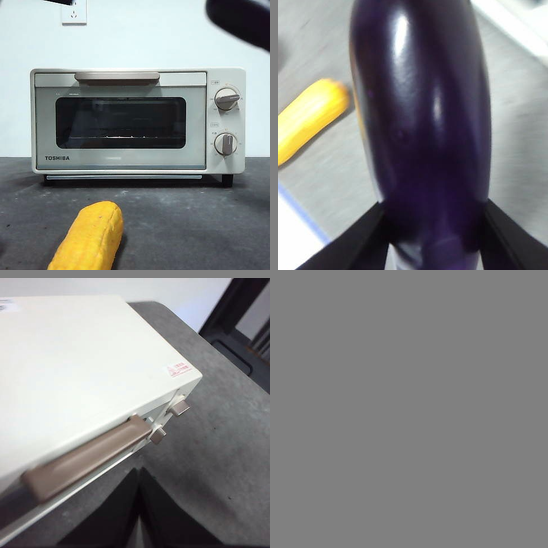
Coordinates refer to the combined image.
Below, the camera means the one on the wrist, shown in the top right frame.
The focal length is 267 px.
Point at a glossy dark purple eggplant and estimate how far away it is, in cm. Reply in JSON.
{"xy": [421, 116], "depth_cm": 7.1}
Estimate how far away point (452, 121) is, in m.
0.074
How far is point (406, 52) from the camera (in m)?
0.067
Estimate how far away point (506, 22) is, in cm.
31.1
